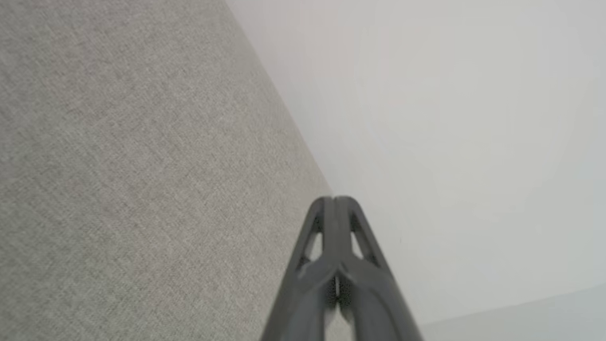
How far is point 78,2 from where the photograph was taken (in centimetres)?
22.0

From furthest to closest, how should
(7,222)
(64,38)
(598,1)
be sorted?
(598,1), (64,38), (7,222)

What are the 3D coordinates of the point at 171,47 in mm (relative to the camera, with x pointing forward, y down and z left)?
(279, -87, 92)

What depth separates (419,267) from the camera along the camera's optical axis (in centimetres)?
80.9

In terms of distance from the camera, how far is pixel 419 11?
52.9cm

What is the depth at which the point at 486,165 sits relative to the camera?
2.113ft

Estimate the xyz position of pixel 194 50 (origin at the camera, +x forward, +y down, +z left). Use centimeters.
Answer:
(30.5, -9.3, 8.3)

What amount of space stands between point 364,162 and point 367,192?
64mm

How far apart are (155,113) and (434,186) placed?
55.9cm

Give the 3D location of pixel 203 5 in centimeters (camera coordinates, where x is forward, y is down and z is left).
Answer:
(35.3, -14.9, 8.9)

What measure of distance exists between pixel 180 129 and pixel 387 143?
18.19 inches

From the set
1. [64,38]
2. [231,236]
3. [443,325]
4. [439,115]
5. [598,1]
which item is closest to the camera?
[64,38]

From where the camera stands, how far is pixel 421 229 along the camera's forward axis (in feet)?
2.467

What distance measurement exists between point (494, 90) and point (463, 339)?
0.635m

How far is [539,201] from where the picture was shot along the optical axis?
0.663m

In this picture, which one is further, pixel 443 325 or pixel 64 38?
pixel 443 325

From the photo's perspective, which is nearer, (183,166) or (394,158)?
(183,166)

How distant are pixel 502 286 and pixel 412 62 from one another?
0.525 metres

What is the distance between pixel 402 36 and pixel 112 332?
1.682 feet

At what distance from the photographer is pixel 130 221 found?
203 millimetres

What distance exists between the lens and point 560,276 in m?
0.751

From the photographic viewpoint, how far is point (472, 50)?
0.545m

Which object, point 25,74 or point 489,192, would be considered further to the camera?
point 489,192
